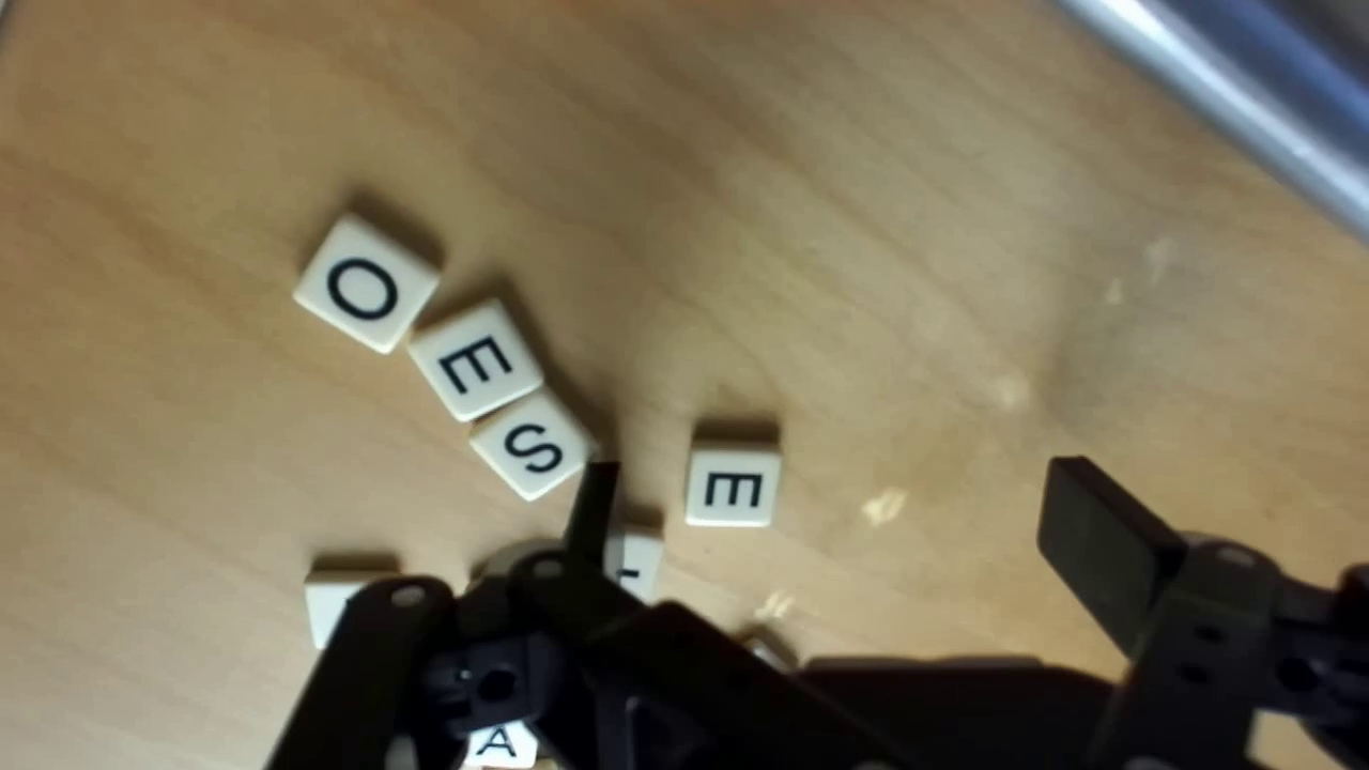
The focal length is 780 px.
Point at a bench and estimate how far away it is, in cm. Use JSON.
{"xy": [908, 234], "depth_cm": 14.2}
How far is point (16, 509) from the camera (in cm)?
15.0
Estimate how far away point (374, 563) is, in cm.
16.3
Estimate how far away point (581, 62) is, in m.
0.125
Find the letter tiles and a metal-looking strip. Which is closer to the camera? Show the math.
Letter tiles: at (733, 486), depth ≈ 16.0 cm
Metal-looking strip: at (1230, 91), depth ≈ 11.9 cm
Depths: 11.9 < 16.0
Answer: metal-looking strip
